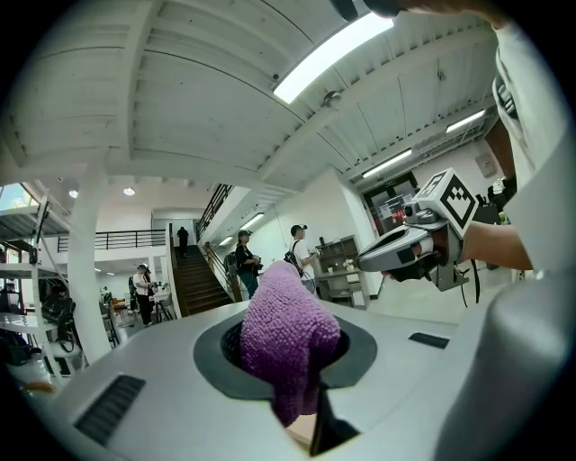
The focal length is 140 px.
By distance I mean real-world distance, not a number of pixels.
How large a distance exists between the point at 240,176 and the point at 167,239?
2.470 m

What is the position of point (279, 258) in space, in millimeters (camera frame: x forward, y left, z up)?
(3819, 165, -804)

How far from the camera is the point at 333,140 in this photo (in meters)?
2.007

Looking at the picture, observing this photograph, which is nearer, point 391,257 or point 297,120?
point 391,257

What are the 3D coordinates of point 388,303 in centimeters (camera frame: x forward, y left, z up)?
(178.6, -173.1, -122.9)

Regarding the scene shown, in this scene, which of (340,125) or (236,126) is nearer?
(236,126)

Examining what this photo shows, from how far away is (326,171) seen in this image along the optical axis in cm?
277.6

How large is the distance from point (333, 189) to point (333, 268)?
165.8 cm

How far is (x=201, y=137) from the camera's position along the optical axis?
1.331 m

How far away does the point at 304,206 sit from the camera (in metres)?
3.194

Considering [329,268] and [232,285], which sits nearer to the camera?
[329,268]

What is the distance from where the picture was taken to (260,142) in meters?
1.730

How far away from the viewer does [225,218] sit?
339.4cm

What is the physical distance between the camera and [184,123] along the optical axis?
107.0 cm

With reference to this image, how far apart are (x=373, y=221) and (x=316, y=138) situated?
12.199 ft

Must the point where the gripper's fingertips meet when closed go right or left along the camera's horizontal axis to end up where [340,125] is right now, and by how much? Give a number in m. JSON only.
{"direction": "right", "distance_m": 0.846}

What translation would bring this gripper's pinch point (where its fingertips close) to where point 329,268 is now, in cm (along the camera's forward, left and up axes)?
(254.1, -90.9, -72.8)

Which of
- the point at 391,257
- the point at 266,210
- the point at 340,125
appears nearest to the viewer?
the point at 391,257

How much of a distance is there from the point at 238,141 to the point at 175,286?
3.082m

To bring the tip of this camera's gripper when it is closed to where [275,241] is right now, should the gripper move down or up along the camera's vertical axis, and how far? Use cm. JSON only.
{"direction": "down", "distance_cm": 26.6}

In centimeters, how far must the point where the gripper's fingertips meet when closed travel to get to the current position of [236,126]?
193.1

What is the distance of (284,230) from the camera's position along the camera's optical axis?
144.21 inches

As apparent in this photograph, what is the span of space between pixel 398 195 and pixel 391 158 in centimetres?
238.3

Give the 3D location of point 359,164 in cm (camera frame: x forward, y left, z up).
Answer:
(288.8, -182.5, 163.7)

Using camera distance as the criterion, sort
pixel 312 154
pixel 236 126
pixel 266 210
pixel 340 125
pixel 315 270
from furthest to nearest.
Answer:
pixel 266 210 → pixel 315 270 → pixel 312 154 → pixel 340 125 → pixel 236 126

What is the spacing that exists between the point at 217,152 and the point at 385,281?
13.914 ft

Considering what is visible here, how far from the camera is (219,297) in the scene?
3318 millimetres
